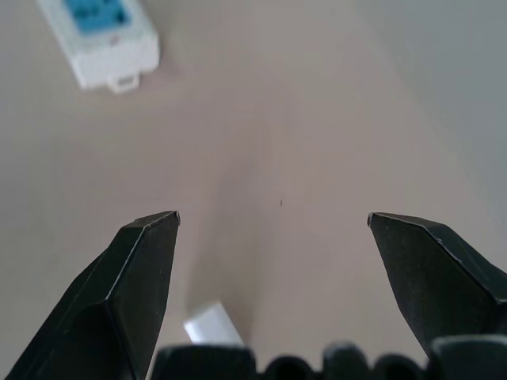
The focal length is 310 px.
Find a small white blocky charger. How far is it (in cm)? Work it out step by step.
Pixel: (108, 37)
Edge pixels: (61, 46), (158, 46)
Apparent size = 158 − 61 = 97 px
True size ≈ 6.0 cm
Distance from the camera = focal length × true size / apparent size = 310 × 6.0 / 97 = 19.2 cm
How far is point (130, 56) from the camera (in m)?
0.212
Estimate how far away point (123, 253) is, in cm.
6.8
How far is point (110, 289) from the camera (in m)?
0.060
